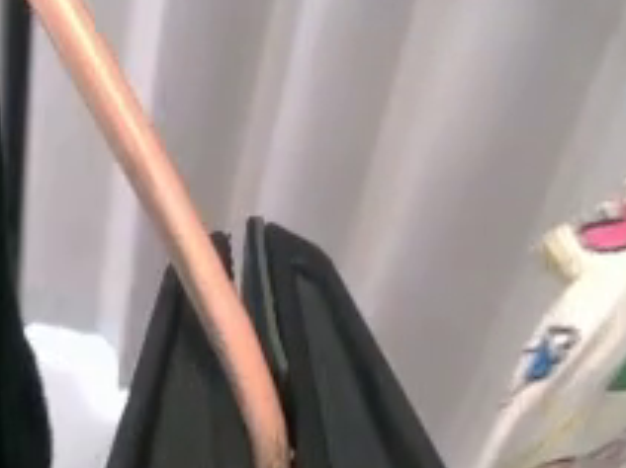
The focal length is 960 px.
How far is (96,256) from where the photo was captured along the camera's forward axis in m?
1.325

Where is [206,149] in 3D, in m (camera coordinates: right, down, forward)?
(-0.132, -0.102, 1.174)

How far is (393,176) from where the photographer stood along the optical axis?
40.93 inches

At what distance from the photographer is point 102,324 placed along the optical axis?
1.400 meters

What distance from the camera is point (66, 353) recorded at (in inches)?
56.78

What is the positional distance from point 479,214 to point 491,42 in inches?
6.99

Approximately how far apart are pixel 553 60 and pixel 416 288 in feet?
0.977

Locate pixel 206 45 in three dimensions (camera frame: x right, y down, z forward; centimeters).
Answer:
(-12.4, -21.4, 110.5)

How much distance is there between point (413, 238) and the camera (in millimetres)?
1057

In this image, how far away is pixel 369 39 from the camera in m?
0.994

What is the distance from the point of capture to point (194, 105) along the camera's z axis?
1151 mm

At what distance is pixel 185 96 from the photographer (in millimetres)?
1153

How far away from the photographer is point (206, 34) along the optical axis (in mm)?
1096

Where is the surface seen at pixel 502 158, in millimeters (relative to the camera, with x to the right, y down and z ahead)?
(178, -71, 967)
